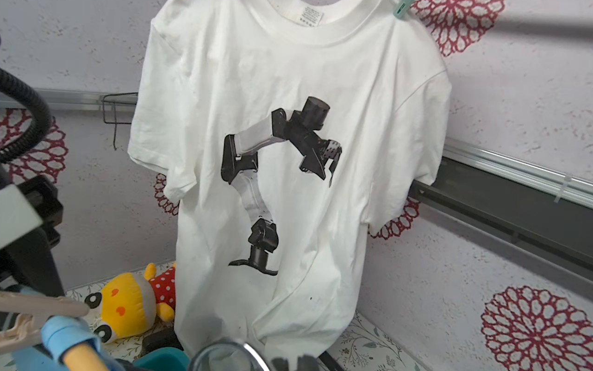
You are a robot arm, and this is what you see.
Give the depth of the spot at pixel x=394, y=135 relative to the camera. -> About 45.4 cm
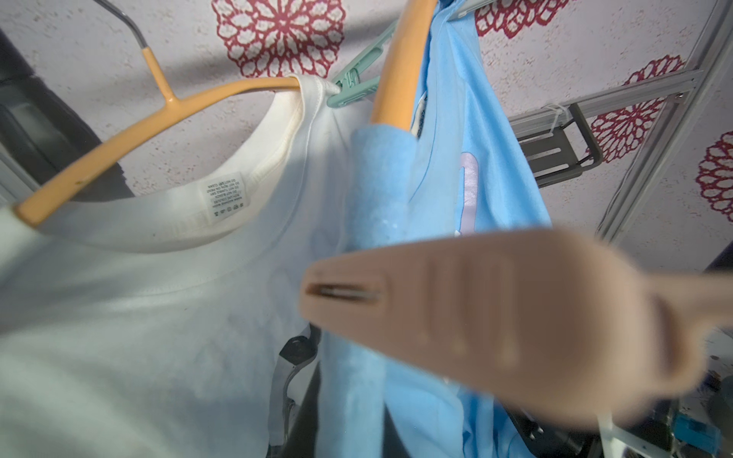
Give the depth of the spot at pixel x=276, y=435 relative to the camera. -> About 6.7 cm
